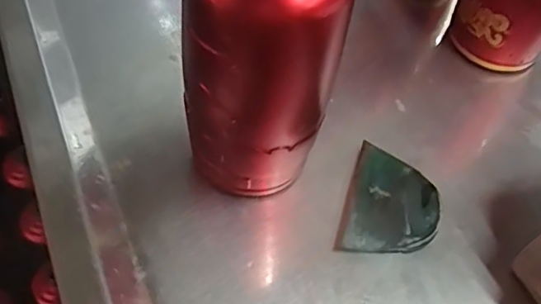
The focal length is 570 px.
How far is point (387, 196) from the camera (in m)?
0.363
